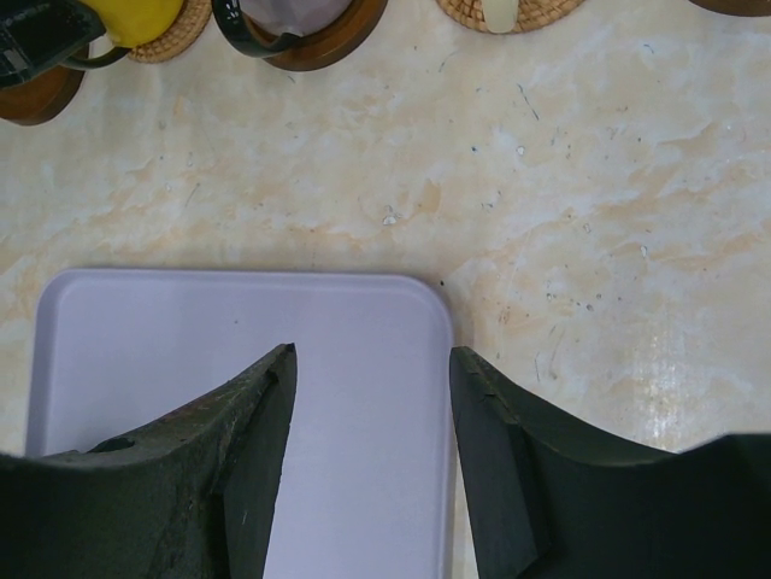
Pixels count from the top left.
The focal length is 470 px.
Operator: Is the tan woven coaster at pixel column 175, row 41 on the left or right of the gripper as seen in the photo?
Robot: left
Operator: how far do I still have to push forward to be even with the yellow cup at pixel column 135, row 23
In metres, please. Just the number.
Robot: 0.245
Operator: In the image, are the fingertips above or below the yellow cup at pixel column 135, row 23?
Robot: Below.
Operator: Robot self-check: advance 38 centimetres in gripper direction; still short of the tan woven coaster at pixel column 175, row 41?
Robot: Nope.
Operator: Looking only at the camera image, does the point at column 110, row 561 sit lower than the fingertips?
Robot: Yep.
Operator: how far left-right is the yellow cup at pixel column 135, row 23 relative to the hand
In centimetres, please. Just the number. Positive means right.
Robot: -15.6
